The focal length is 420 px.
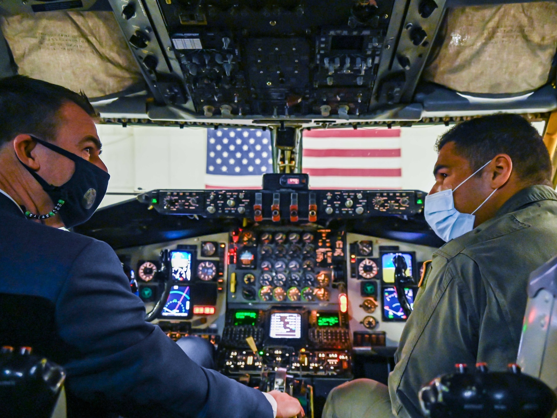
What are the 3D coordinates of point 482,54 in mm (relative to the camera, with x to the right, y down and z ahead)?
(1191, -900, 2442)

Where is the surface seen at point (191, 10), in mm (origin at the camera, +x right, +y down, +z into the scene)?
(-426, -974, 2036)

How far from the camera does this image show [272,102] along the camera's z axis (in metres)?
2.74

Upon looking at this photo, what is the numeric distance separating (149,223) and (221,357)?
3.77ft

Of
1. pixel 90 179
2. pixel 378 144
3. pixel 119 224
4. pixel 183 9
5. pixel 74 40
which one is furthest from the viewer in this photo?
pixel 378 144

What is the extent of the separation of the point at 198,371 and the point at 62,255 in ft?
1.58

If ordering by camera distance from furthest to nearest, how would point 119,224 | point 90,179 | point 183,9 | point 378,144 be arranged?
point 378,144 > point 119,224 > point 183,9 > point 90,179

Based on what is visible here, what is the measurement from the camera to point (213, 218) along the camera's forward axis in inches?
127

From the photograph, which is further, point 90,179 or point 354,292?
point 354,292

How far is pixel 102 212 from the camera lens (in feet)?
9.67

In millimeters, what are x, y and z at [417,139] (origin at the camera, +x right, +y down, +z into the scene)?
(2286, -1145, 6855)

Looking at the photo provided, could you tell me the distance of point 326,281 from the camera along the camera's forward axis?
325 cm

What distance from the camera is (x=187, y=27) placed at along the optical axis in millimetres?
2151

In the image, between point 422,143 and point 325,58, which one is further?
point 422,143

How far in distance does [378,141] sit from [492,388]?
5.96 meters

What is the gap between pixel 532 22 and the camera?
2266 millimetres

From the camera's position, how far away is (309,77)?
97.1 inches

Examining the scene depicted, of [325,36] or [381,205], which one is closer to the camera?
[325,36]

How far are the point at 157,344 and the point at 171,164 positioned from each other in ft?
20.3

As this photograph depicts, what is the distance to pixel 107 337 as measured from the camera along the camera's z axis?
960mm

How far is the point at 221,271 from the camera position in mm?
3307

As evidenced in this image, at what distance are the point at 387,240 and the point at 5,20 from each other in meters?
2.91

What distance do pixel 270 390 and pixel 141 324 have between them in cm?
173
